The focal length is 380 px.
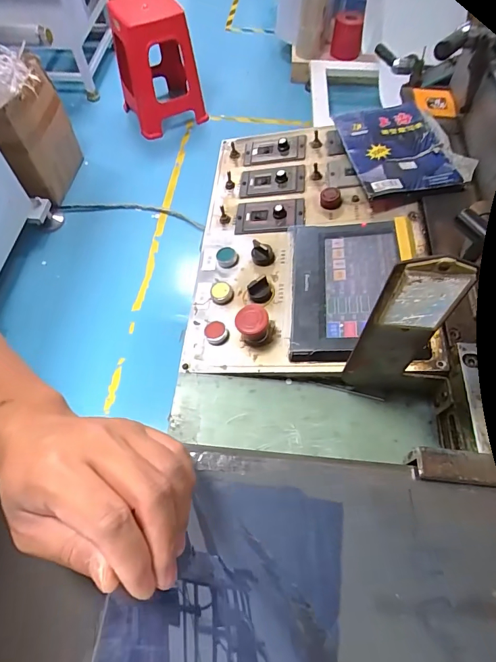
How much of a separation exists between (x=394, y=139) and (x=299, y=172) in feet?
0.480

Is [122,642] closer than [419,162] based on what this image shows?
Yes

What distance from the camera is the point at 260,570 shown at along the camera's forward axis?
24.1cm

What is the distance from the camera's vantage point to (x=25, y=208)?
1.605m

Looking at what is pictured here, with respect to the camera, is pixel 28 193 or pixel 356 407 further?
pixel 28 193

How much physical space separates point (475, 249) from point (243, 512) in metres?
0.368

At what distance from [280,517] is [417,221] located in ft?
1.388

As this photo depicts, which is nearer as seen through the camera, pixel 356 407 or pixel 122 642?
pixel 122 642

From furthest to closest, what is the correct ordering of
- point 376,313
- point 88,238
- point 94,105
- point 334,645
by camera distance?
1. point 94,105
2. point 88,238
3. point 376,313
4. point 334,645

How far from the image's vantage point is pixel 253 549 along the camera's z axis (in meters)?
0.245

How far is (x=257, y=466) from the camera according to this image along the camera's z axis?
0.879 feet

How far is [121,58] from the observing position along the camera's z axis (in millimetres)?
1981

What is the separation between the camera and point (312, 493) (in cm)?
25.6

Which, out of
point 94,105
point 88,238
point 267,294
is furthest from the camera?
point 94,105

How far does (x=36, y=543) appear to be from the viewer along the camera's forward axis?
7.71 inches

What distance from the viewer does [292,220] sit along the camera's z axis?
547mm

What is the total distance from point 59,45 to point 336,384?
8.458ft

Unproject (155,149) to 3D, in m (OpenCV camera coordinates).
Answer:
(-0.510, -0.996, 2.112)

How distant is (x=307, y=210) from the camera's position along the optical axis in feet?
1.801

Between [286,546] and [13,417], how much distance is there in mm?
188

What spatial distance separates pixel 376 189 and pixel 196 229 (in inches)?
55.14

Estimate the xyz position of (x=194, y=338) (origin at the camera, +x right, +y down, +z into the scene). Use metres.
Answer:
(-0.067, 0.010, 0.483)

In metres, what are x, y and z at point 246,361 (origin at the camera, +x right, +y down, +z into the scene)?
(-0.002, 0.035, 0.453)
